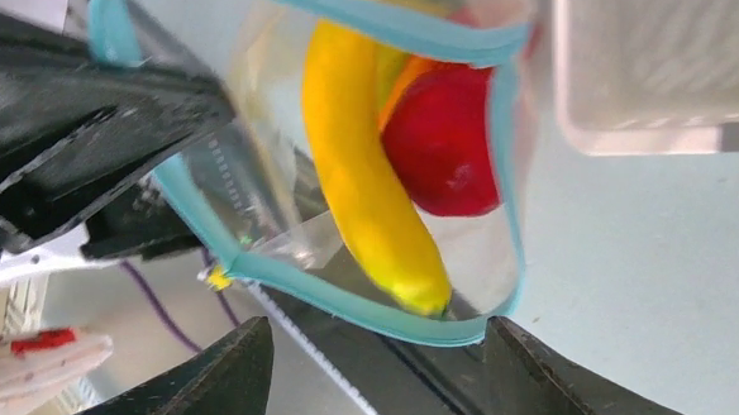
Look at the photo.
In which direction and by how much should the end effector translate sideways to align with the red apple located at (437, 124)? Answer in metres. Right by 0.024 m
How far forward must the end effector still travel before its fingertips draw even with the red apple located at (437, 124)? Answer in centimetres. ~10.7 cm
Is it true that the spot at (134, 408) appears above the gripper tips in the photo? No
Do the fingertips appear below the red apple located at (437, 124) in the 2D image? Yes
